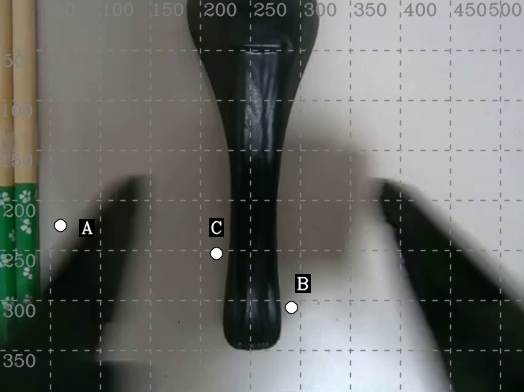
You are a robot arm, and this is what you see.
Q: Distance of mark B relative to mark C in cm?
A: 4.1 centimetres
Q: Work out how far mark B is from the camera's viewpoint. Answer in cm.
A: 16.5 centimetres
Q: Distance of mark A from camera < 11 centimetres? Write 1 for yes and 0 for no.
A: 0
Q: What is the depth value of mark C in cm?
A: 16.0 centimetres
